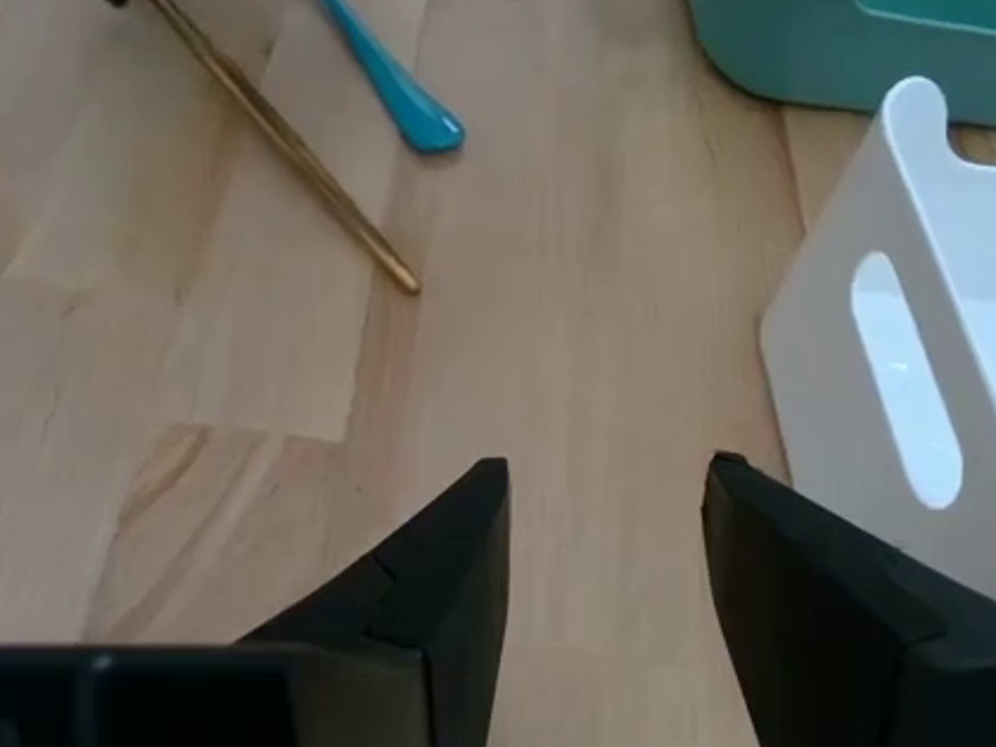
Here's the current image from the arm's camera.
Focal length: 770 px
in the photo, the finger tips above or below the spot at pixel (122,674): above
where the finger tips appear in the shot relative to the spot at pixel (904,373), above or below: below
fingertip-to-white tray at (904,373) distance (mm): 162
